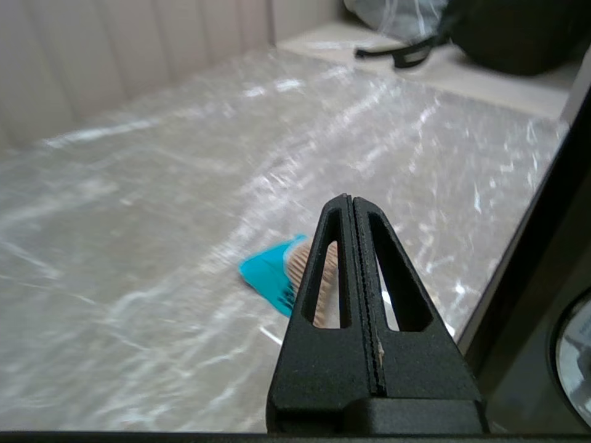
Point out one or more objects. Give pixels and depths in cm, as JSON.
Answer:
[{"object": "counter", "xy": [107, 247], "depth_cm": 34.3}]

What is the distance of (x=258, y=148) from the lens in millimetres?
458

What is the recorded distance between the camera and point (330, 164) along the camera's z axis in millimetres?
427

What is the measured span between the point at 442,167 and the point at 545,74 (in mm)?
337

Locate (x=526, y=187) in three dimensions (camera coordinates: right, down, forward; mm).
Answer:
(233, -35, 387)

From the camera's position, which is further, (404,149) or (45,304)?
(404,149)

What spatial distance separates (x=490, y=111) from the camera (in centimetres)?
50.8

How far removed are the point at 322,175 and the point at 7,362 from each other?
29.6 cm

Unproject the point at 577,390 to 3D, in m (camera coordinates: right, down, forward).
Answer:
(0.497, 0.299, 0.665)

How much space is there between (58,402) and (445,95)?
550 millimetres

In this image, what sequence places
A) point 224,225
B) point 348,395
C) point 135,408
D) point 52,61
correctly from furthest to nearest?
point 52,61 > point 224,225 > point 135,408 > point 348,395

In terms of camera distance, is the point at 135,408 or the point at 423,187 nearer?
the point at 135,408

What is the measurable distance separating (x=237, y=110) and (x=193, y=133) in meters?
0.078

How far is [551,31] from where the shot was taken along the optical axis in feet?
1.744

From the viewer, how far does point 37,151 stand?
0.469 meters

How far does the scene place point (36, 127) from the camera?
0.488 m

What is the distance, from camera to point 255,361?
0.840ft

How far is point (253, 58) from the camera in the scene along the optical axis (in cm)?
69.0
